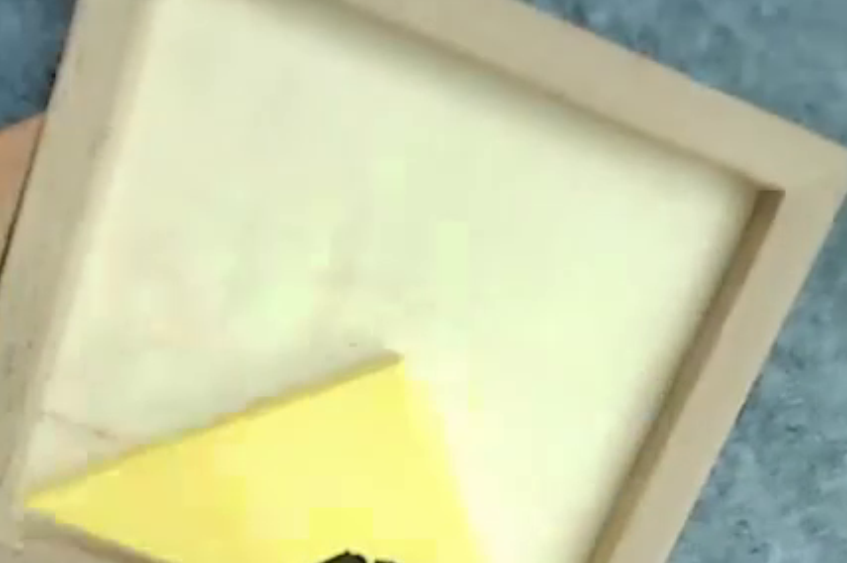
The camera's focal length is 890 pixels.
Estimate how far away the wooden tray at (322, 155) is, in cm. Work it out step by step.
Physical size ≈ 12.4 cm
Edge pixels: (20, 216), (730, 423)
Size in pixels = √((730 − 20)² + (423 − 216)²) = 740 px
Depth = focal length × physical size / size in pixels = 890 × 12.4 / 740 = 14.9 cm
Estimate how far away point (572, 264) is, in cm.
15.5
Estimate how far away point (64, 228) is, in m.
0.14
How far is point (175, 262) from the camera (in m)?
0.15
